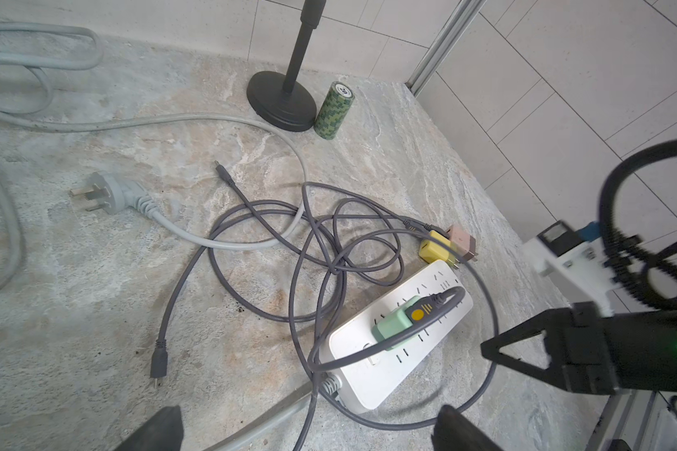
Q: Suppose someone insists the green roll at (339,98) is not farther from the camera than the white power strip at (369,378). Are they right or wrong?
Options: right | wrong
A: wrong
Q: After rotating the image 180 degrees, would the white power strip at (369,378) be shown lower than the green roll at (339,98)?
Options: no | yes
A: no
